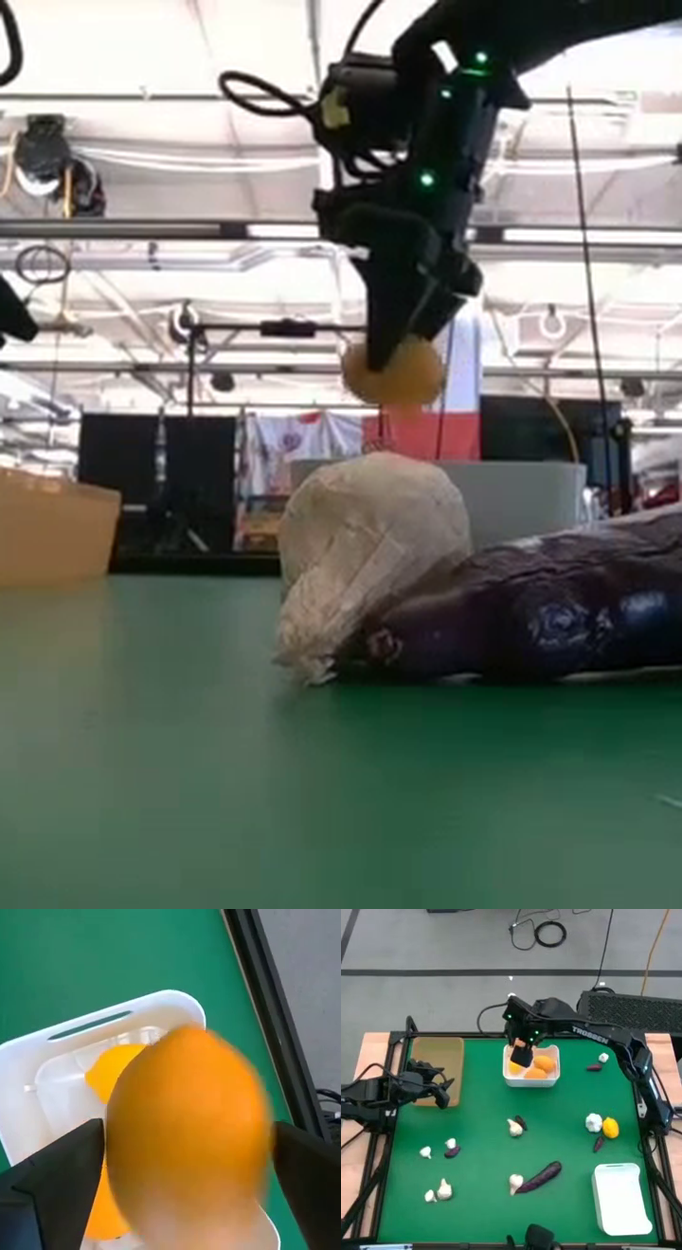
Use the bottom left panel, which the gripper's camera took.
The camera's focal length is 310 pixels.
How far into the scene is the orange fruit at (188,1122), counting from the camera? 0.091 m.
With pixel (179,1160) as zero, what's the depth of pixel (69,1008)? 0.157 m.
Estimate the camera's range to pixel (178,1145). 0.092 m.
